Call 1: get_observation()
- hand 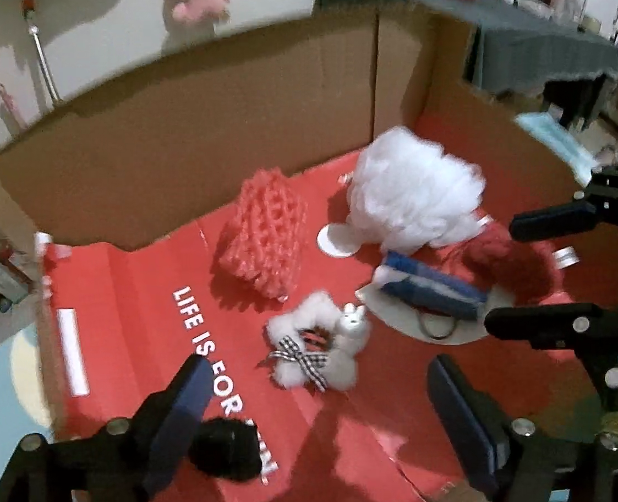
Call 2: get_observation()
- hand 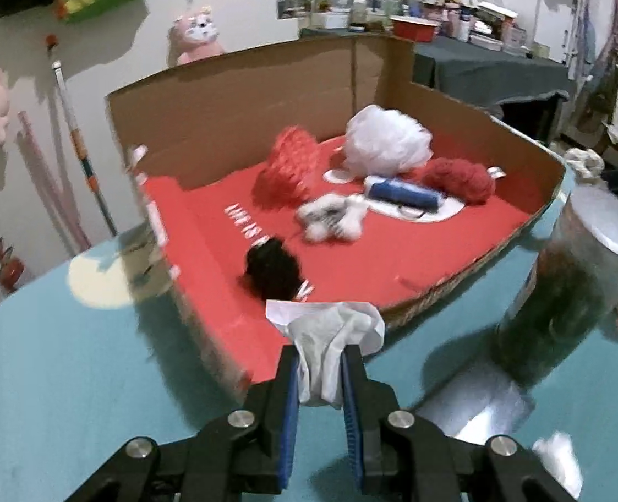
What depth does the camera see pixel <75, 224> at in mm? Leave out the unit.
1086
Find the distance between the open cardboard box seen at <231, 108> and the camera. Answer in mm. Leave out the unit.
326
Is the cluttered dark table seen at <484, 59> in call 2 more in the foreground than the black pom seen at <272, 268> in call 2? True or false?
false
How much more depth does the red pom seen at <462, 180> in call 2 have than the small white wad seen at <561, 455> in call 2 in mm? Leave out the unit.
189
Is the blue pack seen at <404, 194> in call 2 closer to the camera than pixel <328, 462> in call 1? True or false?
false
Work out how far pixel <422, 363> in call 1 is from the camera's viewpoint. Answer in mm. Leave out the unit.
190
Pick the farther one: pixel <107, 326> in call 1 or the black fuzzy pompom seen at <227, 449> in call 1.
pixel <107, 326> in call 1
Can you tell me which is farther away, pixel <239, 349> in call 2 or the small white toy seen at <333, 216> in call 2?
small white toy seen at <333, 216> in call 2
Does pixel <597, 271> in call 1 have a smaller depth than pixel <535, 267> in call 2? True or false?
false
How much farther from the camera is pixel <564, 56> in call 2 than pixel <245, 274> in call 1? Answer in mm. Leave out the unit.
1181
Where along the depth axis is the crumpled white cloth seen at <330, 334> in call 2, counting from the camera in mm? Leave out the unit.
123
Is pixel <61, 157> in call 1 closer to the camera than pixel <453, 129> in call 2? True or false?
true
